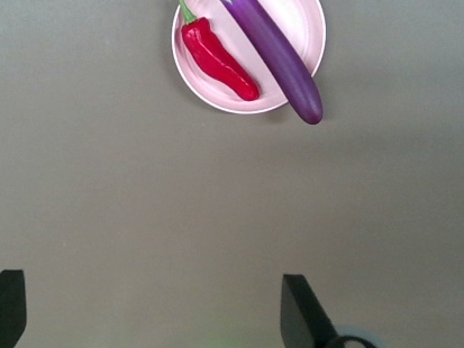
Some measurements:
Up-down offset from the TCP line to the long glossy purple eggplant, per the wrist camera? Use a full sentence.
In the gripper's frame, the long glossy purple eggplant sits relative to its pointing line, up or down, at 141 millimeters up.
